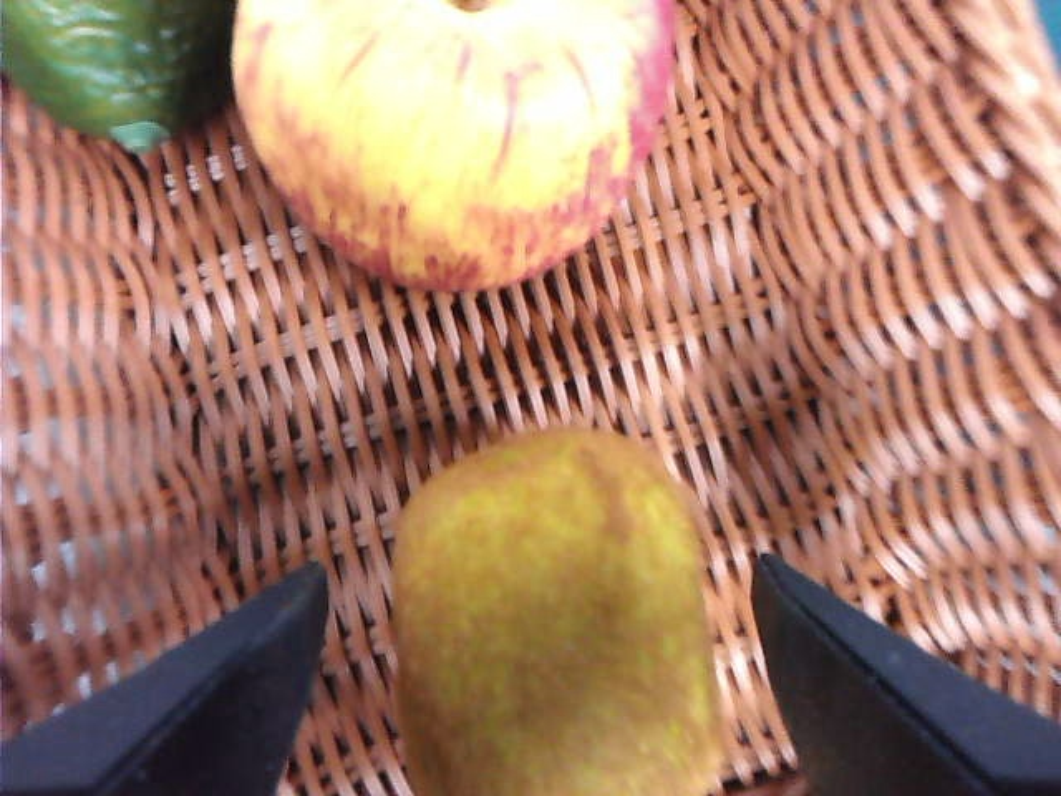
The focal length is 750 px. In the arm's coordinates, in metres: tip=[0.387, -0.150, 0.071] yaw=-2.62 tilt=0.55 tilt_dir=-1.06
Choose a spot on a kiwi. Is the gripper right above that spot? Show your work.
Kiwi: at (557, 622)
Where the gripper would land: (549, 580)
Gap right in the image ≈ 0.001 m
Gap up in the image ≈ -0.005 m
Image right, in the arm's axes = (cos(yaw), sin(yaw)) = (cos(-2.62), sin(-2.62)) = (-0.867, -0.498)
Image up, in the arm's axes = (-sin(yaw), cos(yaw)) = (0.498, -0.867)
Move = gap right × image right + gap up × image up = 0.001 × (-0.867, -0.498) + (-0.005) × (0.498, -0.867) = (-0.003, 0.004) m
Target = tip + move = (0.387, -0.150) + (-0.003, 0.004) = (0.384, -0.146) m
Length of the move = √((-0.003)² + 0.004²) = 0.005 m
Lined up (within 0.02 m)? 0.005 < 0.02, so yes
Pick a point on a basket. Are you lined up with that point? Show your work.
Basket: at (829, 330)
Where the gripper would land: (549, 580)
Gap right in the image ≈ 0.060 m
Gap up in the image ≈ 0.050 m
Image right, in the arm's axes = (cos(yaw), sin(yaw)) = (cos(-2.62), sin(-2.62)) = (-0.867, -0.498)
Image up, in the arm's axes = (-sin(yaw), cos(yaw)) = (0.498, -0.867)
Move = gap right × image right + gap up × image up = 0.060 × (-0.867, -0.498) + 0.050 × (0.498, -0.867) = (-0.027, -0.073) m
Target = tip + move = (0.387, -0.150) + (-0.027, -0.073) = (0.360, -0.223) m
Length of the move = √((-0.027)² + (-0.073)²) = 0.078 m
Lined up (within 0.02 m)? 0.078 ≥ 0.02, so no
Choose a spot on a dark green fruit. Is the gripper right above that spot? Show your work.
Dark green fruit: at (106, 68)
Where the gripper would land: (549, 580)
Gap right in the image ≈ -0.075 m
Gap up in the image ≈ 0.086 m
Image right, in the arm's axes = (cos(yaw), sin(yaw)) = (cos(-2.62), sin(-2.62)) = (-0.867, -0.498)
Image up, in the arm's axes = (-sin(yaw), cos(yaw)) = (0.498, -0.867)
Move = gap right × image right + gap up × image up = -0.075 × (-0.867, -0.498) + 0.086 × (0.498, -0.867) = (0.108, -0.037) m
Target = tip + move = (0.387, -0.150) + (0.108, -0.037) = (0.495, -0.187) m
Length of the move = √(0.108² + (-0.037)²) = 0.114 m
Lined up (within 0.02 m)? 0.114 ≥ 0.02, so no
